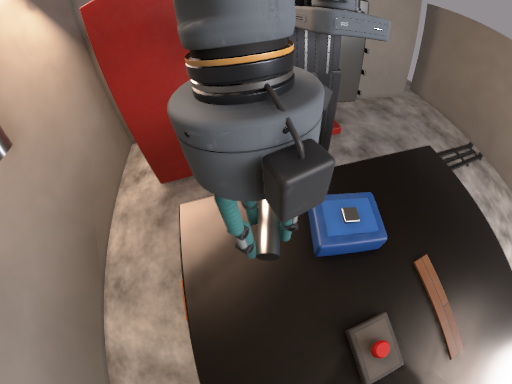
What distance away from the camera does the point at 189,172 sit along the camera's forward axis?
5.147ft

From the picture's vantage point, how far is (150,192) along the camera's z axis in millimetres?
1551

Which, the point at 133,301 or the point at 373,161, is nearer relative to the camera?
the point at 373,161

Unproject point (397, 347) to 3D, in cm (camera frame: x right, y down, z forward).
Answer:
(27.1, 29.8, 24.8)

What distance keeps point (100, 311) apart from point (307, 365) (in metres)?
1.362

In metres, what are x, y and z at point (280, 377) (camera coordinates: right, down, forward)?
(0.045, 0.340, 0.268)

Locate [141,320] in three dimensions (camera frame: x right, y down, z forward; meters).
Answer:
(-0.684, 0.768, 0.932)

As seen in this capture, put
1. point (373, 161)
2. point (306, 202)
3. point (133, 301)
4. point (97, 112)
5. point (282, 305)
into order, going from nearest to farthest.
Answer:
point (306, 202), point (282, 305), point (373, 161), point (133, 301), point (97, 112)

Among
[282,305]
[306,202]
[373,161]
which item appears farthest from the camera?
[373,161]

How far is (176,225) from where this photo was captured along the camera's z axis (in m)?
1.337

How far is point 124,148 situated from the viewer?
72.78 inches

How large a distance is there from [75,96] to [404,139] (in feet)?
9.933

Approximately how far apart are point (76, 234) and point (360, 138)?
7.916ft

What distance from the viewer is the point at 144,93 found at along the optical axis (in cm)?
99.7

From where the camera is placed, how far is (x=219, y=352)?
12.08 inches

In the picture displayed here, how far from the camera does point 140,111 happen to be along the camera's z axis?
3.525 ft

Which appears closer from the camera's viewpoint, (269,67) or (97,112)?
(269,67)

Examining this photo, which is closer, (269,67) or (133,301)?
(269,67)

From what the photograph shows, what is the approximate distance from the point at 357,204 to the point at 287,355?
34.4cm

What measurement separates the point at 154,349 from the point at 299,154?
51.48 inches

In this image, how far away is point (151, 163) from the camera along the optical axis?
4.591ft

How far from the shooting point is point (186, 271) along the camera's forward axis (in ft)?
1.371

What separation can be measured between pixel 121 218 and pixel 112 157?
61.9 cm
